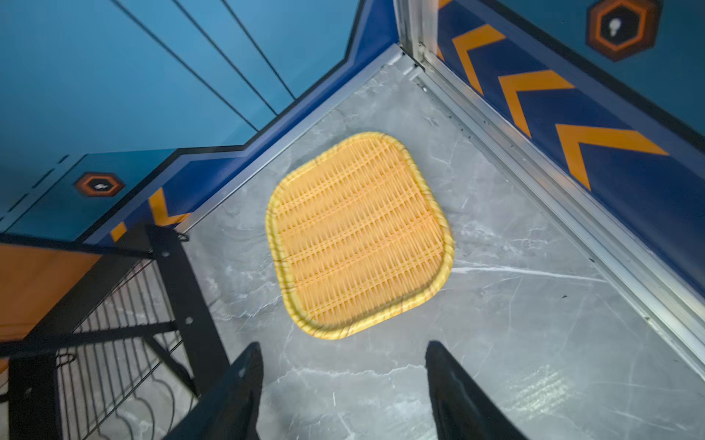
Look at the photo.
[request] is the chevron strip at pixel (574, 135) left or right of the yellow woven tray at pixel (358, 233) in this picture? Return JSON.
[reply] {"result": "right"}
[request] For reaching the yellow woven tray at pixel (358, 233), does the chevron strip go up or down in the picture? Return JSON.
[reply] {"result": "down"}
